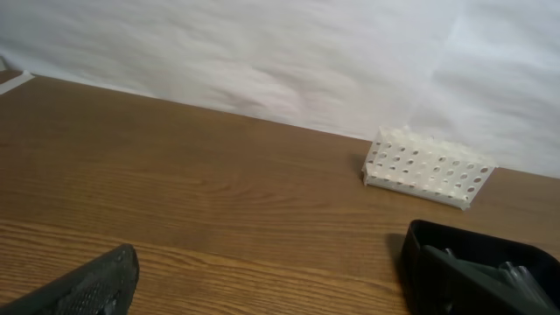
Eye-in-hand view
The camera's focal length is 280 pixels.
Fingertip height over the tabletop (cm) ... 17.4
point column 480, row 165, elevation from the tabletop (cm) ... 7.8
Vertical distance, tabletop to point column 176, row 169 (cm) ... 0.0
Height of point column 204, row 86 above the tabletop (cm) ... 4.8
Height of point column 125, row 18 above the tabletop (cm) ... 15.1
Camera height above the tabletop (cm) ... 25.3
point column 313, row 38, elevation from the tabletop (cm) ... 18.7
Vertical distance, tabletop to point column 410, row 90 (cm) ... 12.8
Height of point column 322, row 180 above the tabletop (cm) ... 0.0
